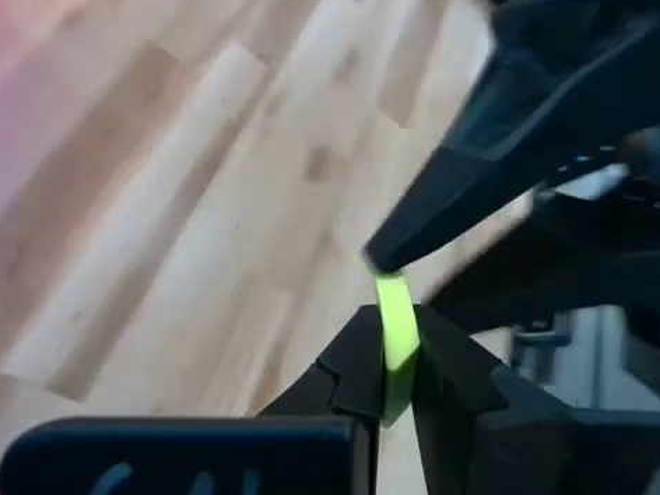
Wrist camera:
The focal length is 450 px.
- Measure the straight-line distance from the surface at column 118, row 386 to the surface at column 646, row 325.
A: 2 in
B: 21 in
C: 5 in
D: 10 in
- D: 10 in
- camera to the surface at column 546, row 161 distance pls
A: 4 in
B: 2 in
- A: 4 in
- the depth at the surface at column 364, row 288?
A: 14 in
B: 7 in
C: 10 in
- A: 14 in
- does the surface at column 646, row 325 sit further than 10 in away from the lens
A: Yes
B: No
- B: No
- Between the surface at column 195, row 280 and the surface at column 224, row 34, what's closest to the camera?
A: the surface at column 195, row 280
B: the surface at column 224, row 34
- A: the surface at column 195, row 280
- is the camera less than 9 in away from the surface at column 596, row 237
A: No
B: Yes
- B: Yes
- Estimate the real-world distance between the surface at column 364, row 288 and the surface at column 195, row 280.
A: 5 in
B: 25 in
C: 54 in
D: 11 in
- A: 5 in
